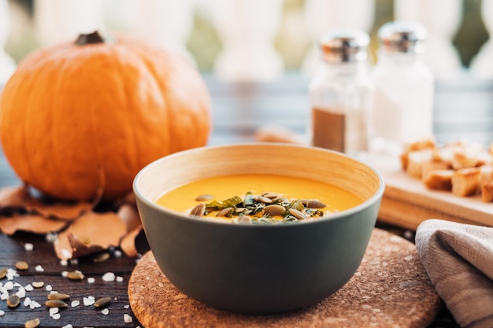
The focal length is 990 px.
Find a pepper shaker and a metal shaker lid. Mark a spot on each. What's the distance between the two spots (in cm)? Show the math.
Pepper shaker: pixel (342, 93), depth: about 82.5 cm
Metal shaker lid: pixel (343, 46), depth: about 79.5 cm
Gap across the image: about 3.6 cm
Depth gap = 82.5 - 79.5 = 3.0 cm
Straight-line distance = sqrt(gap across the image^2 + depth gap^2) = sqrt(3.6^2 + 3.0^2) = 4.7 cm
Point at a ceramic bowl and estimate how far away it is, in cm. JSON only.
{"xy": [258, 247], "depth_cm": 55.8}
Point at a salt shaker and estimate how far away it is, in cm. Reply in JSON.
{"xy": [401, 89], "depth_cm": 83.8}
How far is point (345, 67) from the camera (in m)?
0.815
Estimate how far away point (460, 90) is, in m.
1.011
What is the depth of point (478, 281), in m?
0.593
